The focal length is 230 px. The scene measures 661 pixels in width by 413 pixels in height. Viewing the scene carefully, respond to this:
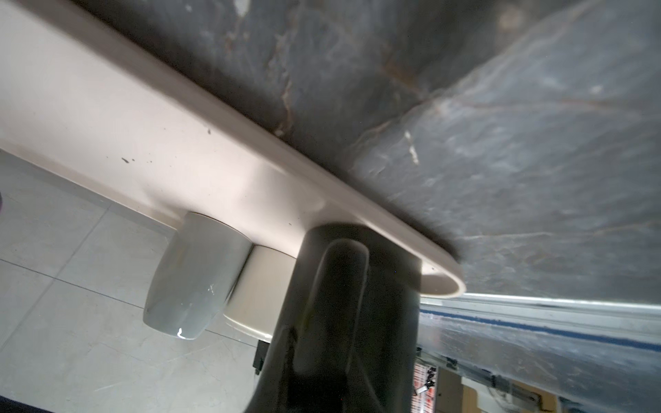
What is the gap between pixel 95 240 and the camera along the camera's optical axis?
609 millimetres

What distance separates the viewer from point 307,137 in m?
0.09

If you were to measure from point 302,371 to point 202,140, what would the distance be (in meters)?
0.10

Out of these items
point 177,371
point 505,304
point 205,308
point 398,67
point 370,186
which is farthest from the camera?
point 177,371

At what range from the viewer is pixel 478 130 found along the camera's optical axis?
0.06m

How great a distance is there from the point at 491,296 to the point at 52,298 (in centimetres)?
85.5

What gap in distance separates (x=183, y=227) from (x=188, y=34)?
0.21m

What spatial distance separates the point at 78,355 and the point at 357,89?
0.83m

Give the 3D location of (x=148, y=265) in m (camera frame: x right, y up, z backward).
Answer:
(-0.466, -0.155, -0.649)

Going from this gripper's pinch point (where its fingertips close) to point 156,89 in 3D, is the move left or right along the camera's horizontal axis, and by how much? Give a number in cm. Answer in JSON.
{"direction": "left", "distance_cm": 4.6}

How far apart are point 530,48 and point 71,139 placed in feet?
0.87

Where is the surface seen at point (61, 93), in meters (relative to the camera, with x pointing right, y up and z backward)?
(-0.129, 0.054, -0.118)

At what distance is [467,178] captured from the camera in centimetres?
7.7

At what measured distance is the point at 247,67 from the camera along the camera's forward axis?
0.07m

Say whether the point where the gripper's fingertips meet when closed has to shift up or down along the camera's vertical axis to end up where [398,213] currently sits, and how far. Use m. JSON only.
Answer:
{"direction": "up", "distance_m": 0.047}

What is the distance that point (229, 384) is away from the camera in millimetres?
674

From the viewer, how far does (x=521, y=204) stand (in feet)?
0.26

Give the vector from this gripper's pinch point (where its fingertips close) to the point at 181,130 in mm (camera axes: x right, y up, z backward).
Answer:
(-61, 84, -14)

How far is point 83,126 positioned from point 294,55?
0.16 meters

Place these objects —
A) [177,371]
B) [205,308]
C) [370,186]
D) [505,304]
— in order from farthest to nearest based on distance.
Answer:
[177,371] → [205,308] → [505,304] → [370,186]

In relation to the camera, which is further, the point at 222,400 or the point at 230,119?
the point at 222,400

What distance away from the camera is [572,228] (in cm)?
7.9

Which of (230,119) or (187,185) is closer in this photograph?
(230,119)

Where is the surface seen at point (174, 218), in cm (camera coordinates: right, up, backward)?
(-17.6, -1.3, -29.0)

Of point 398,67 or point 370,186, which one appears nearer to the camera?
point 398,67

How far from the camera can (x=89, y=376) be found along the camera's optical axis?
550 millimetres

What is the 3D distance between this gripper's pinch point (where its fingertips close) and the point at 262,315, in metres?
0.15
